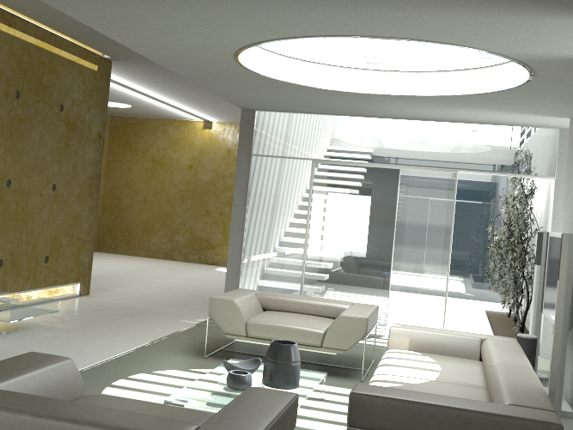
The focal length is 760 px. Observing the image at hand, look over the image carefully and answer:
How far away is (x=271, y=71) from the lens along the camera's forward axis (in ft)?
23.7

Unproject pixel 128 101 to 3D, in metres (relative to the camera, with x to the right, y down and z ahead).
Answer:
(-3.18, -2.28, 15.10)

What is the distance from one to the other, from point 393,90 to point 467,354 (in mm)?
2802

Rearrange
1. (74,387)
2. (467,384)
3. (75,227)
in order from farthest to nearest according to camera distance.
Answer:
(75,227) → (467,384) → (74,387)

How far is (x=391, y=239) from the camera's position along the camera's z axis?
372 inches

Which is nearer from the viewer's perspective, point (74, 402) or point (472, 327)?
point (74, 402)

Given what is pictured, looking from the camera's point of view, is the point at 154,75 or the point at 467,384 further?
the point at 154,75

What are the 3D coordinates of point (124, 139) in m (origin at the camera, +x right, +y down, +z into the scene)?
(-3.86, -1.80, 17.92)

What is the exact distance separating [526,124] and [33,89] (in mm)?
5748

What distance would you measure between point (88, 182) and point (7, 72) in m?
2.40

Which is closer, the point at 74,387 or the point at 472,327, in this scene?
the point at 74,387

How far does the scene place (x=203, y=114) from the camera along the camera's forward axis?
53.2 ft

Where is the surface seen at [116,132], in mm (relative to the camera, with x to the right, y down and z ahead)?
(-4063, -1969, 17972)

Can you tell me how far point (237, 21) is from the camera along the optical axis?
5131 mm

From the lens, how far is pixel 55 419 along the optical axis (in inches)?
115

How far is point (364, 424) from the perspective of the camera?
3.87m

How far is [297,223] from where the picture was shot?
383 inches

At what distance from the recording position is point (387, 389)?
401 cm

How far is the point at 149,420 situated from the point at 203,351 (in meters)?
4.46

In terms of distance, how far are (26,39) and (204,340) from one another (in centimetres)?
392

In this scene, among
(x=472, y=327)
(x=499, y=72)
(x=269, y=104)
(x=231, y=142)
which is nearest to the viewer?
(x=499, y=72)

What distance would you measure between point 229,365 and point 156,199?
41.3 feet

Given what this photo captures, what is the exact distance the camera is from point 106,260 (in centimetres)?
1607
